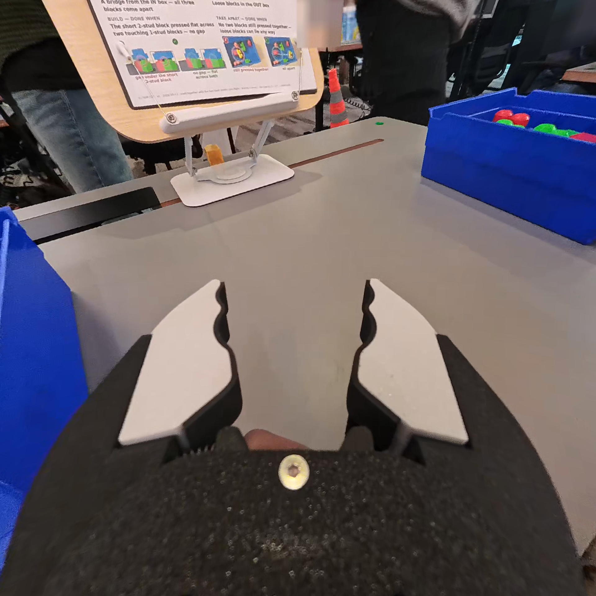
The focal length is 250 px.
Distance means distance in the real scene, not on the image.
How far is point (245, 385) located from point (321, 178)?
0.424 m

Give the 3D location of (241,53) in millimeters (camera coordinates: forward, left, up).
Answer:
(360, 81, 353)

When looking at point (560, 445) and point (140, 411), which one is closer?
point (140, 411)

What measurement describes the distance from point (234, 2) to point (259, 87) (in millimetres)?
100

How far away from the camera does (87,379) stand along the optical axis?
0.751ft

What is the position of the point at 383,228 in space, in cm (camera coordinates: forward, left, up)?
(36.1, -12.3, 10.1)

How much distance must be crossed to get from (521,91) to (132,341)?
8.330ft

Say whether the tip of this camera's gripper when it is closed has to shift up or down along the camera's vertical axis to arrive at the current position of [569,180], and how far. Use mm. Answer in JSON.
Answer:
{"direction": "up", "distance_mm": 126}

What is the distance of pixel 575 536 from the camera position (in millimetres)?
142

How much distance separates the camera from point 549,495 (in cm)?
4.9

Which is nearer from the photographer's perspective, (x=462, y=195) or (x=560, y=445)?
(x=560, y=445)

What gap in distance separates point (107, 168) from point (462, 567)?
1.184m

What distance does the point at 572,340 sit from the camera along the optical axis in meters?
0.223

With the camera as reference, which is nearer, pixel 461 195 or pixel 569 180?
pixel 569 180

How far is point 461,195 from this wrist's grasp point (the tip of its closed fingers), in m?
0.408

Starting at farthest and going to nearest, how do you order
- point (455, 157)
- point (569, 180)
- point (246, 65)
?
point (455, 157) > point (246, 65) > point (569, 180)

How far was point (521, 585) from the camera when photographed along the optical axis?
37mm

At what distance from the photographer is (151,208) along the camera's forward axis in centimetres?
46.0

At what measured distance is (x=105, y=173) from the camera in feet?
2.870

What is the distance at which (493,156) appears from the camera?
345 millimetres

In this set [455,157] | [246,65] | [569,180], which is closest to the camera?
[569,180]

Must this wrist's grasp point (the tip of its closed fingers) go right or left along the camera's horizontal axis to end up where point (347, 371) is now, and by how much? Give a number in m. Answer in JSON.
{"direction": "right", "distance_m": 0.044}

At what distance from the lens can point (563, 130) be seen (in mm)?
375

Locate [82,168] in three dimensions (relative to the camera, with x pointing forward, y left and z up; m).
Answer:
(0.839, 0.723, 0.434)

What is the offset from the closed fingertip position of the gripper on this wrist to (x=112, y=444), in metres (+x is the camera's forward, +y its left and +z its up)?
(-0.086, 0.041, -0.043)

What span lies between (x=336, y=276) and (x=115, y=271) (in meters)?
0.291

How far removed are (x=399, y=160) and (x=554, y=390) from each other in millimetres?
489
